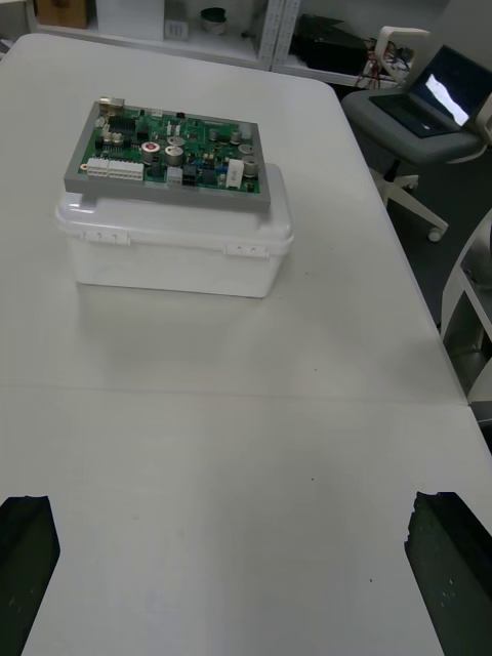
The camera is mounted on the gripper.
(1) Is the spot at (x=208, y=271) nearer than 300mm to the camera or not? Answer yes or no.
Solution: No
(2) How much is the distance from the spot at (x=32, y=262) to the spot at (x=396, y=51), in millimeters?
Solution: Roughly 1951mm.
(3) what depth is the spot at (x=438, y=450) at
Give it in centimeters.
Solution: Close to 42.7cm.
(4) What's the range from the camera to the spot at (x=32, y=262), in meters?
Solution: It's 0.484m away.
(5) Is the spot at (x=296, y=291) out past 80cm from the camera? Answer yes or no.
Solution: No
